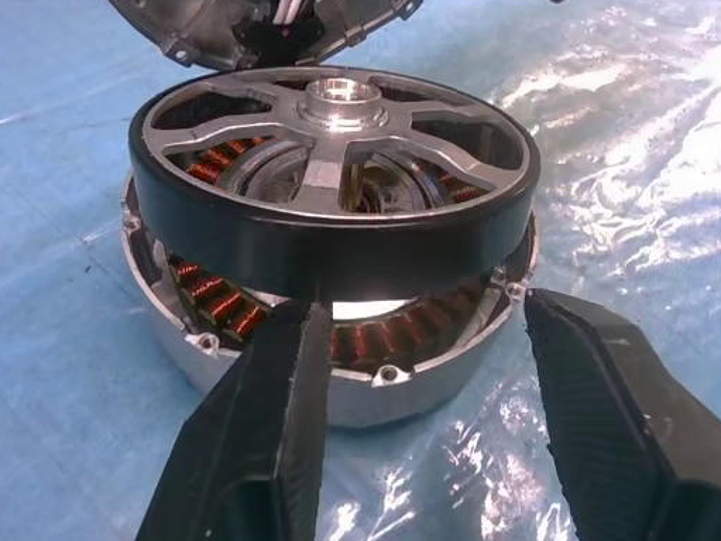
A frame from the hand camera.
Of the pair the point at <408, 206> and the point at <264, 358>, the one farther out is the point at <408, 206>.
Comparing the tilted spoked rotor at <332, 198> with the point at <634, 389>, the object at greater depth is the tilted spoked rotor at <332, 198>.
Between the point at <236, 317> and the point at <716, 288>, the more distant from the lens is the point at <716, 288>.
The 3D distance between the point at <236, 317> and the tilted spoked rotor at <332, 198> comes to 0.038 m.
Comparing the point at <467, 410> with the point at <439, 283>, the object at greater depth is the point at <467, 410>.
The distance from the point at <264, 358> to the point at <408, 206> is 0.049 m.
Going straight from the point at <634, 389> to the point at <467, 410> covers 0.065 m.
